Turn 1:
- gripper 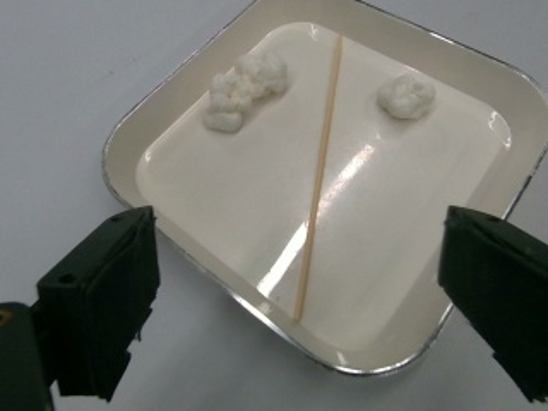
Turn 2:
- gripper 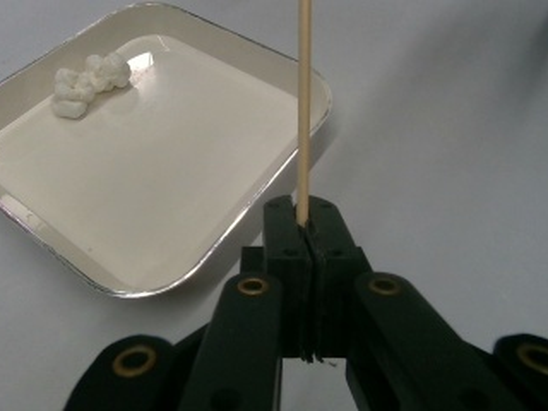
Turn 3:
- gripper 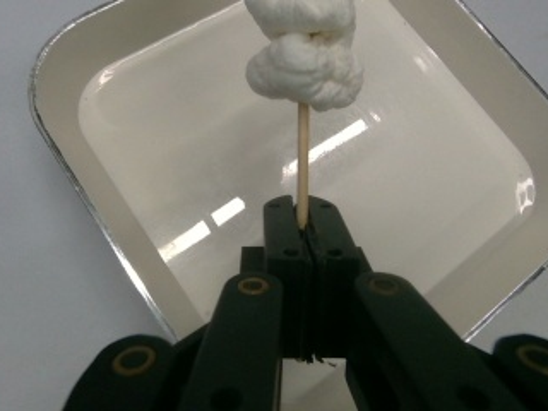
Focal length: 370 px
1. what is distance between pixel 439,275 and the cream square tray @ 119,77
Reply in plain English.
About 13.3 centimeters, straight-line.
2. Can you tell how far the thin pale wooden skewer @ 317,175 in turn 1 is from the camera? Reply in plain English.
About 16.6 centimeters from the camera.
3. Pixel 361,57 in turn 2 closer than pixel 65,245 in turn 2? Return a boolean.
false
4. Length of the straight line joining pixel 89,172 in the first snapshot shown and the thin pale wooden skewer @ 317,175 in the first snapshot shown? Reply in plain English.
My estimate is 10.8 centimeters.
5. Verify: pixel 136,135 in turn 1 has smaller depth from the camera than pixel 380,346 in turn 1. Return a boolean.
false
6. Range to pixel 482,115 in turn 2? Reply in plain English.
Around 21.2 centimeters.
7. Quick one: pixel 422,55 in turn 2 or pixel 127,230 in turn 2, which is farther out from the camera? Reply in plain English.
That's pixel 422,55 in turn 2.
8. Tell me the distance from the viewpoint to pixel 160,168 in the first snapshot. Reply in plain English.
Somewhere near 17.0 centimeters.
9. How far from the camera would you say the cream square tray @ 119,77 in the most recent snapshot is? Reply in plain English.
Depth: 13.1 centimeters.
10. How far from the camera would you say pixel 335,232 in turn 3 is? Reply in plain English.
Depth: 8.7 centimeters.
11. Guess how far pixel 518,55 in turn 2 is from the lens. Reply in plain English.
It's 24.1 centimeters away.
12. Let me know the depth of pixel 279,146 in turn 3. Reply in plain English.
Depth: 13.4 centimeters.
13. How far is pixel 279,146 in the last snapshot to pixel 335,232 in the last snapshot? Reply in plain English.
They're about 5.6 centimeters apart.
